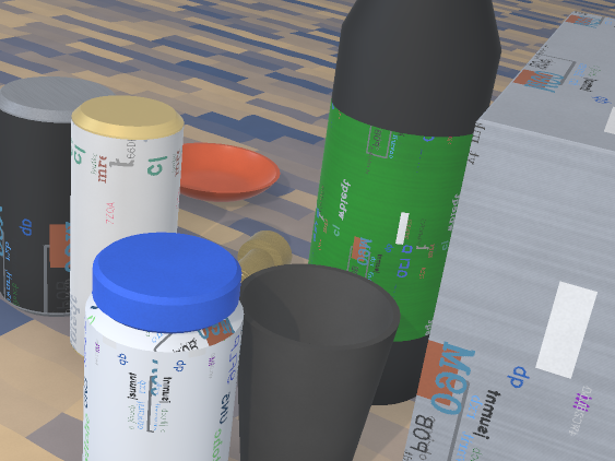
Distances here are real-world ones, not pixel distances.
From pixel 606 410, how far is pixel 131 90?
736mm

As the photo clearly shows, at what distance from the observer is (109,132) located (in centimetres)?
40.8

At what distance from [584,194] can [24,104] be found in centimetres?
33.0

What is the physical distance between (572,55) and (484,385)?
0.379ft

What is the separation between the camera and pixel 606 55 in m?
0.29

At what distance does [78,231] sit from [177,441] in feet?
0.47

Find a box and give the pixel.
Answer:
(578, 274)

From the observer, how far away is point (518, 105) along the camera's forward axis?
0.727 feet

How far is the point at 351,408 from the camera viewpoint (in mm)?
364

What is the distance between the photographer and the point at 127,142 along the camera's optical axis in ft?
1.34

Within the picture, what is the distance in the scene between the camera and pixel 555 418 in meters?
0.23

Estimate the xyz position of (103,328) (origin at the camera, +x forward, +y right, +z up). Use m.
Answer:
(0.324, -0.074, -0.036)

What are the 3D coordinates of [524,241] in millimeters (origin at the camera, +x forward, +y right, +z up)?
(213, 52, -3)

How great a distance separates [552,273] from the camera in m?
0.21

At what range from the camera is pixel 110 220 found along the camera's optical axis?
42.5cm

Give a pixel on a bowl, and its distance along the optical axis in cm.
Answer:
[224,173], 71.4 cm

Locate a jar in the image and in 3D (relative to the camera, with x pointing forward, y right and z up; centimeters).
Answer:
[160, 376], at (32.1, -5.3, -5.3)
